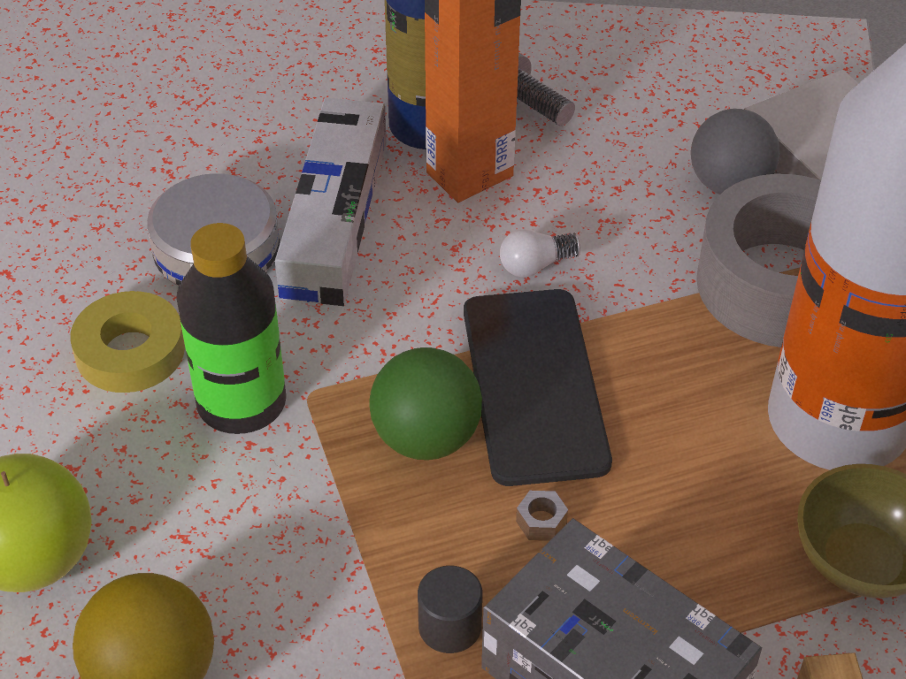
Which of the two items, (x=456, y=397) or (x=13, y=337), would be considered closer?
(x=456, y=397)

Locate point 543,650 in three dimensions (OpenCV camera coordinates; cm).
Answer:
(4.6, 15.6, 80.3)

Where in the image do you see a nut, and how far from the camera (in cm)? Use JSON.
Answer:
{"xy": [541, 504], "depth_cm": 93.1}

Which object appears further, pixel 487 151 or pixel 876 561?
pixel 487 151

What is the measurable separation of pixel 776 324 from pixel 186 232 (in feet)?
1.257

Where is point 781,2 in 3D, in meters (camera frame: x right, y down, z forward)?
(0.489, -0.503, 2.381)

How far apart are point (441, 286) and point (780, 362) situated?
0.235 metres

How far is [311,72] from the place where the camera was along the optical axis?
120.3cm

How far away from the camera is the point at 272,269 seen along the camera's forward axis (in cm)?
106.7

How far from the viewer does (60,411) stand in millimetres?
986

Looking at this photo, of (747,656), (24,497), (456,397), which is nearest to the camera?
(747,656)

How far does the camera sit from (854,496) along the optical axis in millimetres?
925

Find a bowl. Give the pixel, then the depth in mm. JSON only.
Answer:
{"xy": [857, 529], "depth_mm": 923}

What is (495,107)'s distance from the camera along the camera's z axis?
106.7 cm

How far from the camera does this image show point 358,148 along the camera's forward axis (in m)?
1.091

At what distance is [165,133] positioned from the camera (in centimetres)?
115.7

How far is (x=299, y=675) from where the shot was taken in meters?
0.865

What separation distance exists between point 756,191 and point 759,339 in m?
0.101

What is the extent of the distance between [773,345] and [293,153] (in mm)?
368
